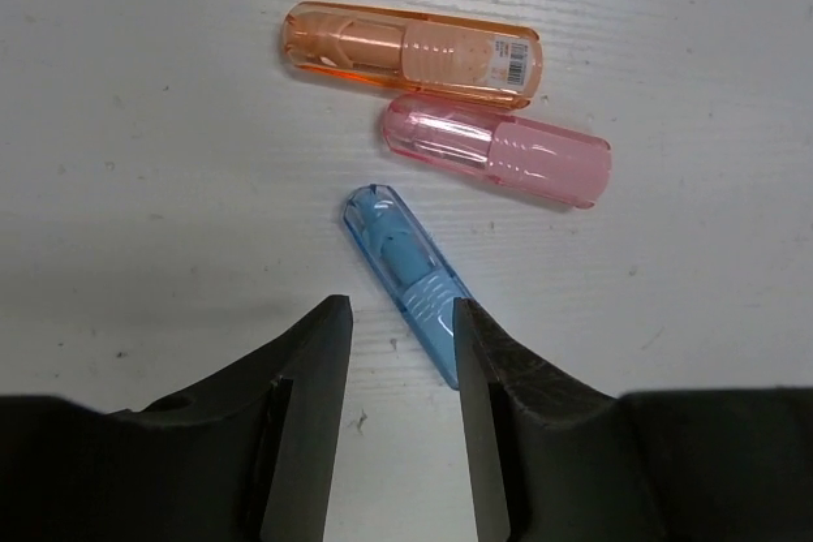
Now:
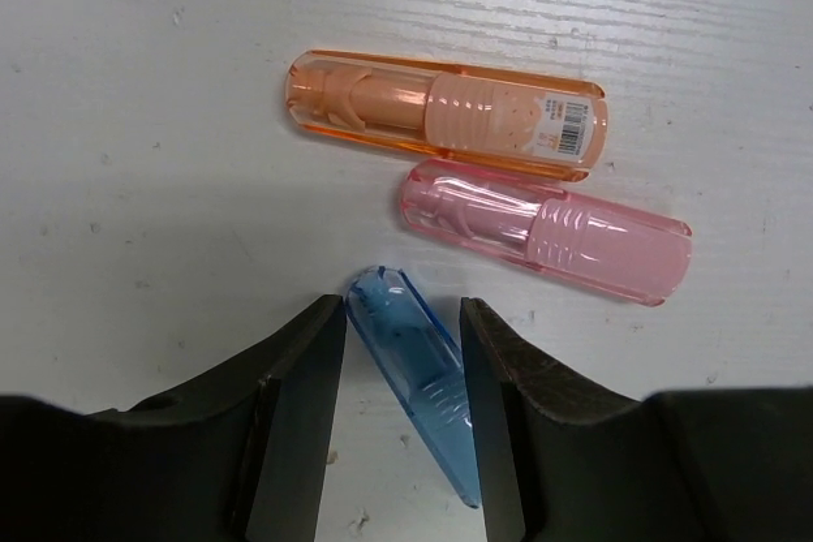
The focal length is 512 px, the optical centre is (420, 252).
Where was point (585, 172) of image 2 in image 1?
[528, 100]
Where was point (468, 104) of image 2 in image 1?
[435, 47]
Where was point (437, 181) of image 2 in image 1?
[412, 112]
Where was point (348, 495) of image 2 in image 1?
[348, 396]
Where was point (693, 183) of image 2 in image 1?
[608, 111]
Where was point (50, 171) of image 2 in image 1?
[66, 115]
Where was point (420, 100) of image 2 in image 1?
[396, 44]
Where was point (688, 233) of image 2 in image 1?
[608, 148]
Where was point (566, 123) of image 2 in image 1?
[511, 59]
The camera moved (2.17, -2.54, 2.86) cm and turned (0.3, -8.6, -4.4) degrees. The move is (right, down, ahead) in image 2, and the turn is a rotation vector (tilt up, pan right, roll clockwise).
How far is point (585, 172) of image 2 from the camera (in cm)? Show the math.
In image 1: (528, 100)
Lens distortion: small
With the camera's turn undone = (528, 100) rotated by (-0.3, 8.6, 4.4) degrees = (623, 108)
Disparity in y = 108 − 172 = -64 px
Pixels from centre = 108 − 252 = -144 px
Depth = (focal length × move down − pixels from centre × move ahead) ÷ disparity = (512 × (-2.54) − (-144) × 2.86) ÷ (-64) = (-1300.48 − (-411.84)) ÷ (-64) = -888.64 ÷ (-64) = 13.9 cm
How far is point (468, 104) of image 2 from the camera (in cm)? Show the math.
In image 1: (435, 47)
Lens distortion: small
With the camera's turn undone = (435, 47) rotated by (-0.3, 8.6, 4.4) degrees = (529, 51)
Disparity in x = 529 − 468 = 61 px
Pixels from centre = 529 − 420 = 109 px
Depth = (focal length × move right − pixels from centre × move ahead) ÷ disparity = (512 × 2.17 − 109 × 2.86) ÷ 61 = (1111.04 − 311.74) ÷ 61 = 799.3 ÷ 61 = 13.1 cm
